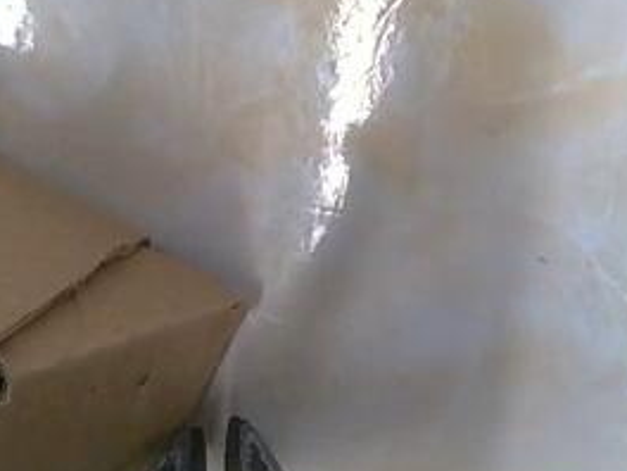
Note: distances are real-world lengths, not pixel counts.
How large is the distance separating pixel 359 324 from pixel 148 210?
0.120 ft

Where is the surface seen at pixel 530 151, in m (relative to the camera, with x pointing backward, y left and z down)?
(-0.129, -0.029, -0.011)

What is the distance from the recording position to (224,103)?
13.6 centimetres

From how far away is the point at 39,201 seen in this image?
0.137 meters

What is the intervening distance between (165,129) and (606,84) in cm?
6.1

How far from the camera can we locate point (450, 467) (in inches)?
5.60

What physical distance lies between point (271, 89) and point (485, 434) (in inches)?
2.35

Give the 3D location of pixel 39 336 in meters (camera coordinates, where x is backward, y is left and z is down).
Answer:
(-0.103, 0.031, 0.011)

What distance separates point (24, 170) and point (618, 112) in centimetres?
8.7

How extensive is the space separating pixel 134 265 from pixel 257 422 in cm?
3.4

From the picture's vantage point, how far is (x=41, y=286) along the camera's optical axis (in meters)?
0.112

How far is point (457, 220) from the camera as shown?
0.436ft

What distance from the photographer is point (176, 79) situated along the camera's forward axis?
137 millimetres

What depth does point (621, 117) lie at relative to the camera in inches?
4.93

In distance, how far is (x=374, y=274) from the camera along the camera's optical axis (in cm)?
13.7

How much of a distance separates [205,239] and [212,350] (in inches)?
0.67

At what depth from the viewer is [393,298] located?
13.8 centimetres

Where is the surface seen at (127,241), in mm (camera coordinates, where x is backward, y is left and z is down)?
(-136, 27, 1)
